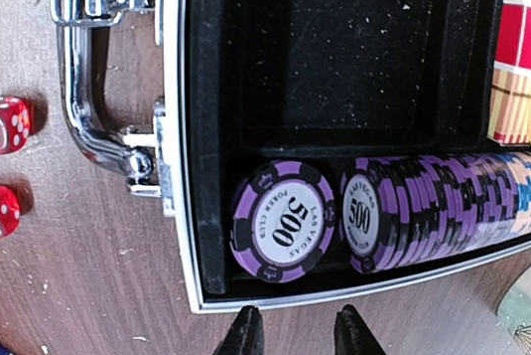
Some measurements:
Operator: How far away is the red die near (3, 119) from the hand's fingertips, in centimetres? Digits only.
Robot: 11.3
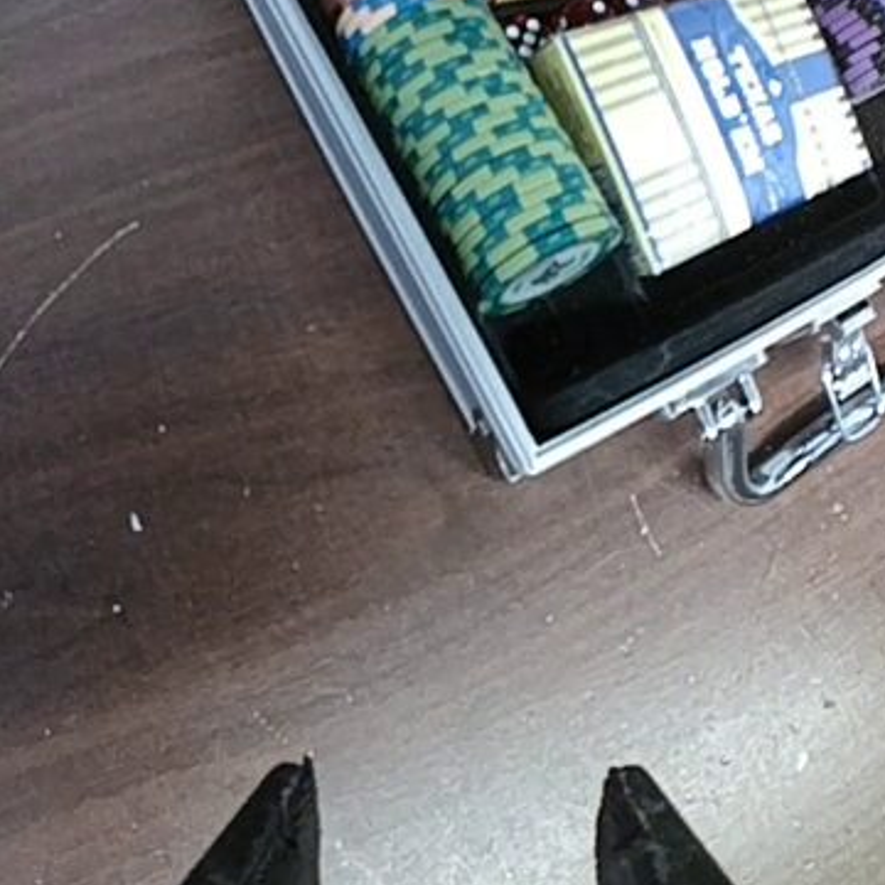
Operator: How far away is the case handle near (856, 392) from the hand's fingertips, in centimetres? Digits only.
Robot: 17.7
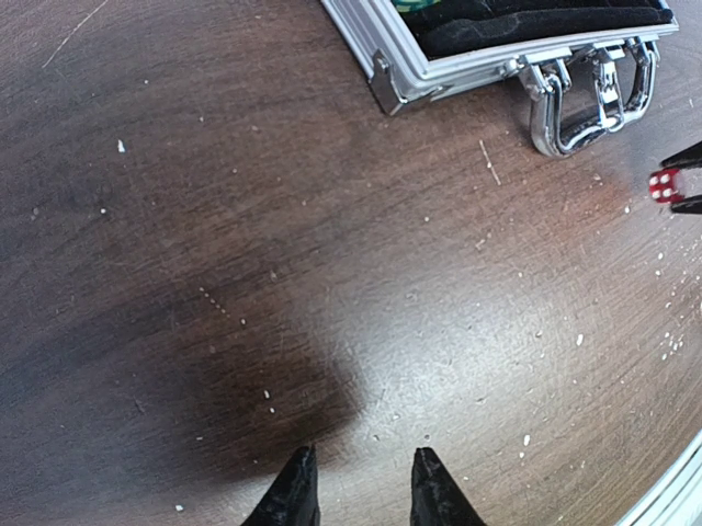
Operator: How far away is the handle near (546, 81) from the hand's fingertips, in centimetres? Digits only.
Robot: 13.6
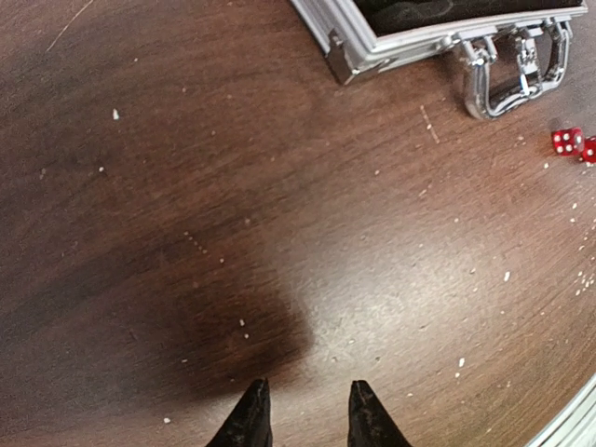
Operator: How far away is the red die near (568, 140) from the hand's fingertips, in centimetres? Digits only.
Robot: 19.4
